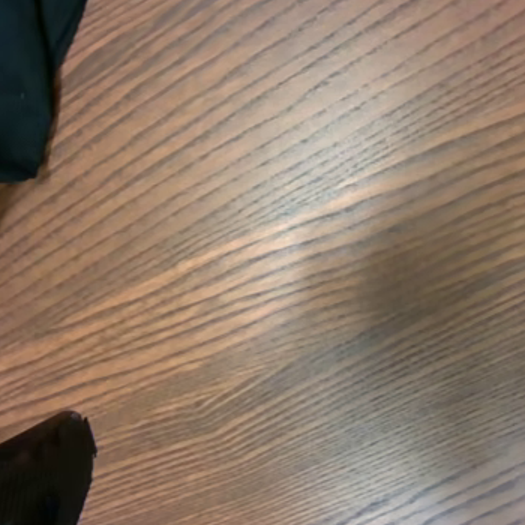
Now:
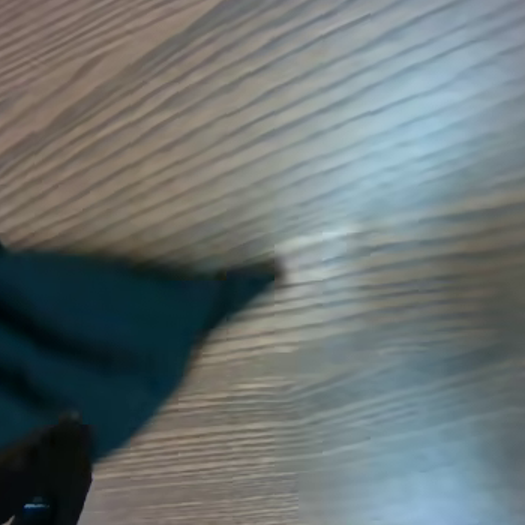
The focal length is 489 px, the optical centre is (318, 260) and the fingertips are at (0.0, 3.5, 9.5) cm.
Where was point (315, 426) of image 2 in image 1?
[232, 434]
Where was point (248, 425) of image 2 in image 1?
[170, 446]
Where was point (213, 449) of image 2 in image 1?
[141, 477]
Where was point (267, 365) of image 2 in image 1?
[179, 384]
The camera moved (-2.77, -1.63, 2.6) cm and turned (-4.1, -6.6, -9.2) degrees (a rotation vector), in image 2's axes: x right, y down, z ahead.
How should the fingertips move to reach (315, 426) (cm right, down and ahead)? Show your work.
In image 1: (232, 434)
Lens distortion: small
Corrected for the turn = (232, 434) rotated by (4.1, 6.6, 9.2) degrees = (267, 382)
Shift in x = 267 − 315 = -48 px
Pixels from centre = 267 − 318 = -51 px
Depth = (focal length × move right − pixels from centre × move ahead) ÷ shift = (489 × (-2.77) − (-51) × 2.6) ÷ (-48) = (-1354.53 − (-132.6)) ÷ (-48) = -1221.93 ÷ (-48) = 25.5 cm
Right of the camera = (x − centre x) × depth ÷ focal length = (315 − 318) × 25.5 ÷ 489 = -0.2 cm
Down from the camera = (y − centre y) × depth ÷ focal length = (426 − 260) × 25.5 ÷ 489 = 8.7 cm
Offset = (right, down, depth) − fingertips = (-0.2, 8.7, 25.5) − (0.0, 3.5, 9.5) = (-0.2, 5.2, 16.0) cm
Between the fingers? no
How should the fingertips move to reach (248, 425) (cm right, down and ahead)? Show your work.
In image 1: (170, 446)
Lens distortion: small
Corrected for the turn = (170, 446) rotated by (4.1, 6.6, 9.2) degrees = (209, 382)
Shift in y = 382 − 425 = -43 px
Pixels from centre = 382 − 260 = 122 px
Depth = (focal length × move down − pixels from centre × move ahead) ÷ shift = (489 × (-1.63) − 122 × 2.6) ÷ (-43) = (-797.07 − 317.2) ÷ (-43) = -1114.27 ÷ (-43) = 25.9 cm
Right of the camera = (x − centre x) × depth ÷ focal length = (248 − 318) × 25.9 ÷ 489 = -3.7 cm
Down from the camera = (y − centre y) × depth ÷ focal length = (425 − 260) × 25.9 ÷ 489 = 8.7 cm
Offset = (right, down, depth) − fingertips = (-3.7, 8.7, 25.9) − (0.0, 3.5, 9.5) = (-3.7, 5.2, 16.4) cm
Between the fingers? no
